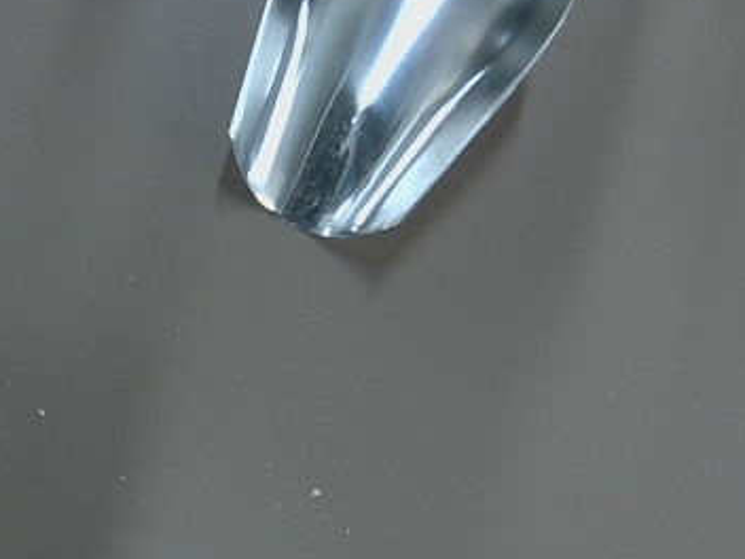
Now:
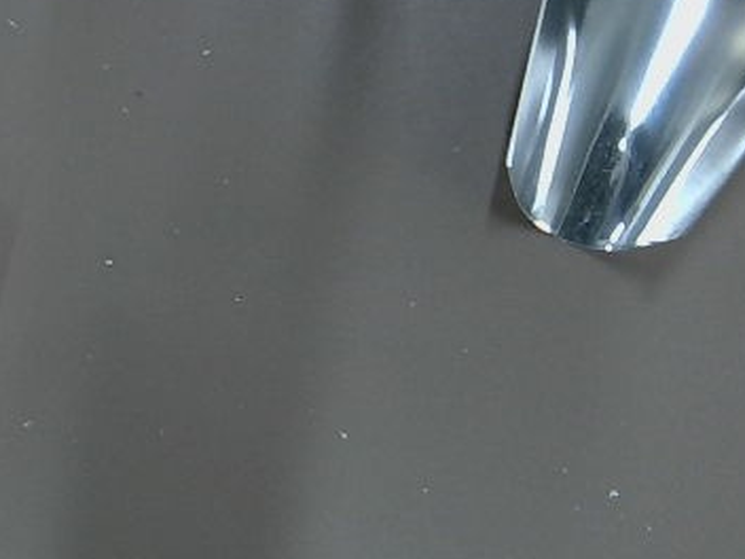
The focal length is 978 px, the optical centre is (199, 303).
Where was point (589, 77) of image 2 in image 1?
[321, 52]
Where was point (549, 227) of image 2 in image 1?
[274, 207]
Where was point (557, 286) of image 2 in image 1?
[280, 271]
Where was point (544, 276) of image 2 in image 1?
[269, 259]
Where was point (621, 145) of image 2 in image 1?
[350, 125]
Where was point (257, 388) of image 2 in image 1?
out of view
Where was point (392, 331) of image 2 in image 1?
[105, 304]
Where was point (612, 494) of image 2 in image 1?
[315, 492]
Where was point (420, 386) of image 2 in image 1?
[128, 366]
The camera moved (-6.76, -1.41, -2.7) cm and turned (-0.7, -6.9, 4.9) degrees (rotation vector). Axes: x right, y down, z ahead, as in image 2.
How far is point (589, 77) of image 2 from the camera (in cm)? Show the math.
In image 1: (321, 52)
Lens distortion: small
Corrected for the turn = (321, 52) rotated by (0.7, 6.9, -4.9) degrees = (420, 19)
Parallax in x = 420 - 589 = -169 px
Pixels from centre = 420 - 199 = 221 px
Depth = (focal length × move right - pixels from centre × move ahead) / parallax = (978 × (-6.76) - 221 × (-2.7)) / (-169) = (-6611.28 - (-596.7)) / (-169) = -6014.58 / (-169) = 35.6 cm
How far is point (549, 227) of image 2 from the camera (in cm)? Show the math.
In image 1: (274, 207)
Lens distortion: small
Corrected for the turn = (274, 207) rotated by (0.7, 6.9, -4.9) degrees = (385, 182)
Parallax in x = 385 - 549 = -164 px
Pixels from centre = 385 - 199 = 186 px
Depth = (focal length × move right - pixels from centre × move ahead) / parallax = (978 × (-6.76) - 186 × (-2.7)) / (-164) = (-6611.28 - (-502.2)) / (-164) = -6109.08 / (-164) = 37.3 cm
